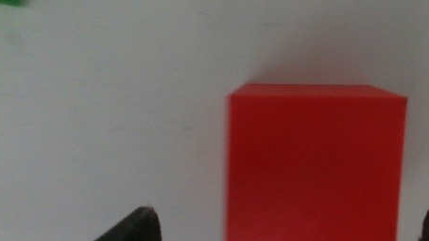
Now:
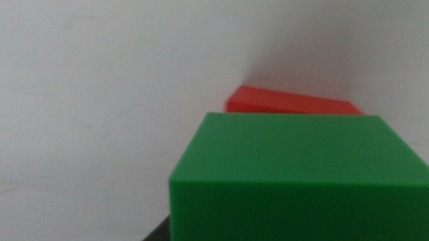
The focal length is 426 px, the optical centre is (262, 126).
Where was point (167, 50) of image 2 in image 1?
out of view
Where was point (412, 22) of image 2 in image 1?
out of view
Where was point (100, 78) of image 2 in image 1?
out of view
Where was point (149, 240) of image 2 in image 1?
on the gripper
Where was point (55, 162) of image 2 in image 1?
out of view
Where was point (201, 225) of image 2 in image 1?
moved
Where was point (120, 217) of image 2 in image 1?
out of view
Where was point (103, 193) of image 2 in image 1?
out of view
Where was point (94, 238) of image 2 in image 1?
out of view
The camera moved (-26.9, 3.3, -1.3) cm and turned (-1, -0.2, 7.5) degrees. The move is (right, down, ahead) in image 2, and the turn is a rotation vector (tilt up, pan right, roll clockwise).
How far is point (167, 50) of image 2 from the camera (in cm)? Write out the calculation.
Same point in image 1: out of view, so can't triangulate
Depth by eye ≈ 18.3 cm
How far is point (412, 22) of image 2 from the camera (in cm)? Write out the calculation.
Same point in image 1: out of view, so can't triangulate
Depth by eye ≈ 18.1 cm
